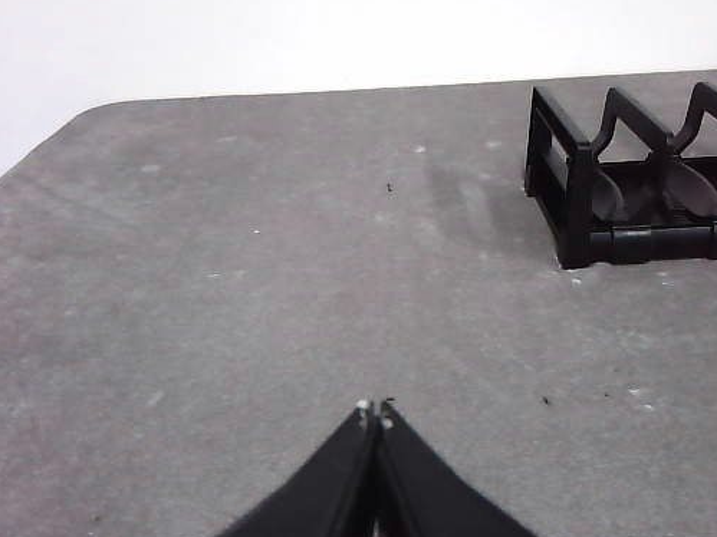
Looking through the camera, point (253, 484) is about 26.7 centimeters away.
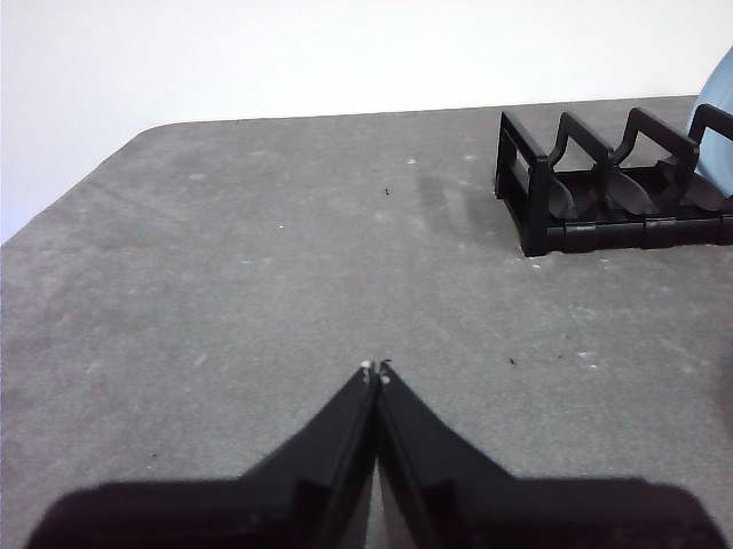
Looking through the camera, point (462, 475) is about 7.9 centimeters away.
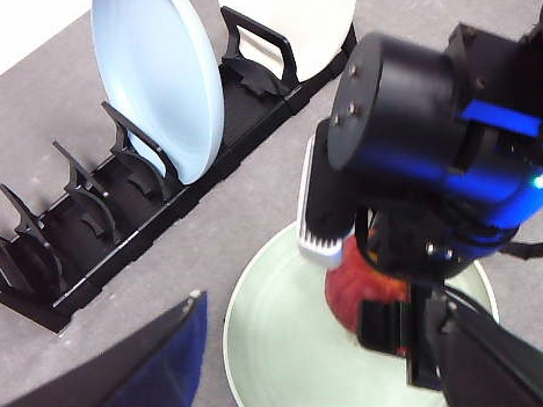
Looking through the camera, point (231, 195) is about 51.2 centimeters away.
